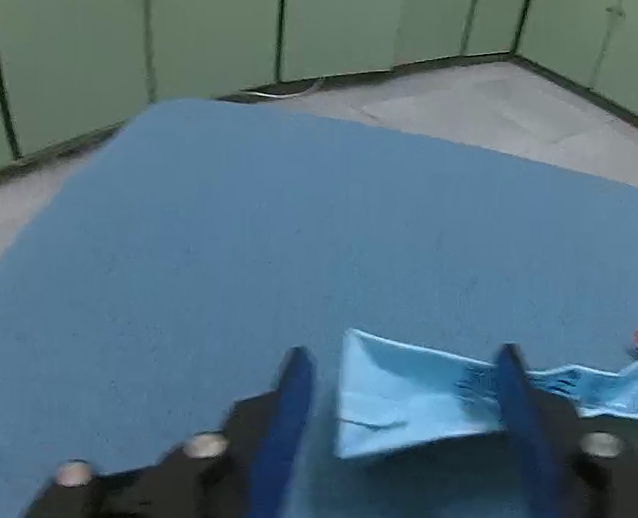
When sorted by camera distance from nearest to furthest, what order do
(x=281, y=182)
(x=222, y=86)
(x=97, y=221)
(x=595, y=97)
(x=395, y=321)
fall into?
(x=395, y=321) < (x=97, y=221) < (x=281, y=182) < (x=222, y=86) < (x=595, y=97)

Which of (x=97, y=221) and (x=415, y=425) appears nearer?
(x=415, y=425)

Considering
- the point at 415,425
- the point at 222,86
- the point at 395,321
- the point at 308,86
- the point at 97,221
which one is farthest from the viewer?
the point at 308,86

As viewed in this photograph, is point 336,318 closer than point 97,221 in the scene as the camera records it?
Yes

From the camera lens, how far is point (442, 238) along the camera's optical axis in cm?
23.0

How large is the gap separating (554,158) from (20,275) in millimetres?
1513

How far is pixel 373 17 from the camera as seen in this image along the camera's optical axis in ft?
4.820

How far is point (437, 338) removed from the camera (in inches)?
7.23

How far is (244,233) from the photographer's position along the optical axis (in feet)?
0.745

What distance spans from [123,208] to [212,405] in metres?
0.131

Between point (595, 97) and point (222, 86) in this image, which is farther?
point (595, 97)

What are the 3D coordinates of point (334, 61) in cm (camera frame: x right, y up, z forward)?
(3.3, 68.5, 151.3)

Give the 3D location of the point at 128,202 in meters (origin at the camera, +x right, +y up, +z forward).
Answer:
(-0.107, 0.030, 0.241)

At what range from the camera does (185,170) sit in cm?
26.5

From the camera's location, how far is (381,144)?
0.296 metres

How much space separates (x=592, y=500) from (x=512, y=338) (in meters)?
0.129

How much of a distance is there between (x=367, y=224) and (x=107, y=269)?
133mm

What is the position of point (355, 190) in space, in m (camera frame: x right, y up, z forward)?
(0.020, 0.038, 0.256)

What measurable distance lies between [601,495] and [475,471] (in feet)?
0.291

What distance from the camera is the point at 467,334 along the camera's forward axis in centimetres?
18.5

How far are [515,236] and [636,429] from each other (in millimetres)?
145

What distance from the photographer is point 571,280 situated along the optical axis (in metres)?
0.209

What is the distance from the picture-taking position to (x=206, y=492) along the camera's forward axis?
6.7 centimetres
